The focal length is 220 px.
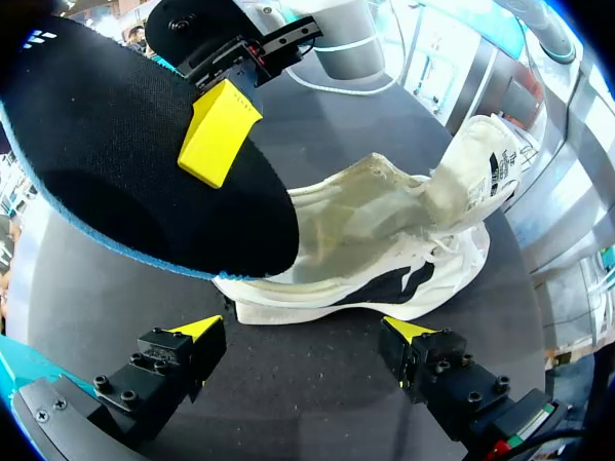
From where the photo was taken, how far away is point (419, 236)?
0.115 meters

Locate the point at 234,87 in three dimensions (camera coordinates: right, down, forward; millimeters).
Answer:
(-29, -58, 71)

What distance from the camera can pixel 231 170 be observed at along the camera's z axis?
0.086m

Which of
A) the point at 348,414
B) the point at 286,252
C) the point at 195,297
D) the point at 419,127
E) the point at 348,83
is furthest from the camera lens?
the point at 348,83

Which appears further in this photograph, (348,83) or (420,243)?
(348,83)

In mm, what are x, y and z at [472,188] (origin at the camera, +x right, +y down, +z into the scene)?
(105, -28, 107)

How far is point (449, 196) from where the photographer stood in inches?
5.09

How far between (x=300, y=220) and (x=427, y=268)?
10.8 cm

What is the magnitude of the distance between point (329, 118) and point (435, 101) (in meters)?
3.020

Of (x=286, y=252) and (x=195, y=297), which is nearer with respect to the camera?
(x=286, y=252)

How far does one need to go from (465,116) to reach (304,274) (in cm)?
218.9

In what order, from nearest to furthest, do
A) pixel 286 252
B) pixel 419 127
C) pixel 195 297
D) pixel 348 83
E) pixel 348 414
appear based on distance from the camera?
pixel 286 252, pixel 348 414, pixel 195 297, pixel 419 127, pixel 348 83

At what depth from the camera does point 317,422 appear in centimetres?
13.6

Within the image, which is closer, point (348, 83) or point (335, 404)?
point (335, 404)

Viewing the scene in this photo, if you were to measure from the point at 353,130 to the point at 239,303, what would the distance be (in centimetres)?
32.4

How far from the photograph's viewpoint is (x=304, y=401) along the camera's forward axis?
0.147 meters

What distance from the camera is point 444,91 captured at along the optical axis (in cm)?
190.3

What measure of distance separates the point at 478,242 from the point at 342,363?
0.178 meters

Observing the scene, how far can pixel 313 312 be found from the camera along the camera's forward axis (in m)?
0.177

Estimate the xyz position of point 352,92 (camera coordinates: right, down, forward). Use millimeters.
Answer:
(110, -332, 440)

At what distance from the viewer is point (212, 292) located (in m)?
0.195

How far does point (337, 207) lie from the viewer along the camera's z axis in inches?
6.34

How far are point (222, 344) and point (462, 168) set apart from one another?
17.8 centimetres
